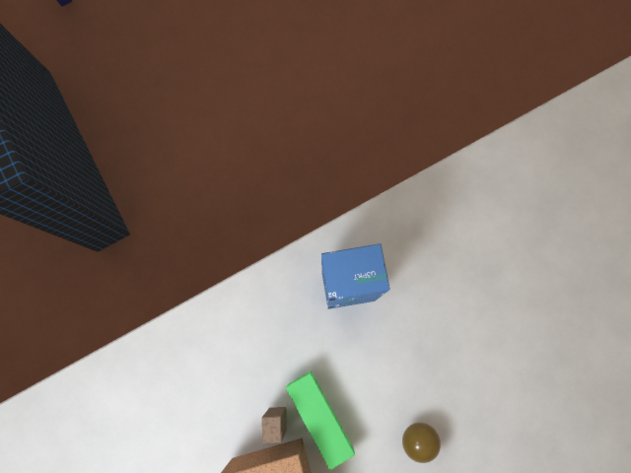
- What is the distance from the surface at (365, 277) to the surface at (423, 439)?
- 17 cm.
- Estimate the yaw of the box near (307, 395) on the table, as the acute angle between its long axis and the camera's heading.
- 25°.
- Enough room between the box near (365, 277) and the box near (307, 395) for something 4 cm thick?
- Yes.
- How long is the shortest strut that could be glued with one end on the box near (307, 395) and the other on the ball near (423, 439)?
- 5 cm.
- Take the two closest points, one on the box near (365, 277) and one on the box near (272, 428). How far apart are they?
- 10 cm.
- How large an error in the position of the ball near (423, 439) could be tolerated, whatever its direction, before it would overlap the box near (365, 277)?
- 12 cm.
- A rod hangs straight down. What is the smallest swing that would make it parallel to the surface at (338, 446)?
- 90°.
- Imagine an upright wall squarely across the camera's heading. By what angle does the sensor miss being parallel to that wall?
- 78°.
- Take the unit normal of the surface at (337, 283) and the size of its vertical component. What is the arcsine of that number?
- 90°.
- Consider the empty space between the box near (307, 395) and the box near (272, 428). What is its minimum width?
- 1 cm.
